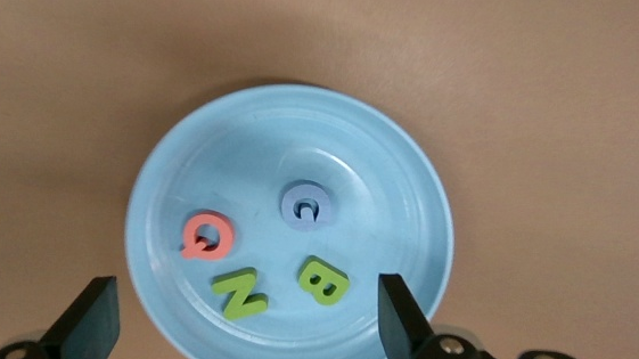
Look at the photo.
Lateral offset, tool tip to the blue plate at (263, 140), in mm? 4 mm right
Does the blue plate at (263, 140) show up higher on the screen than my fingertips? yes
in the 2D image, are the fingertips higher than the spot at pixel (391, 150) no
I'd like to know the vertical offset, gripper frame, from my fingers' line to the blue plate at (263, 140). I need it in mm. 35 mm up
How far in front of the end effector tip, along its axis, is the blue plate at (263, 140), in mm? about 115 mm
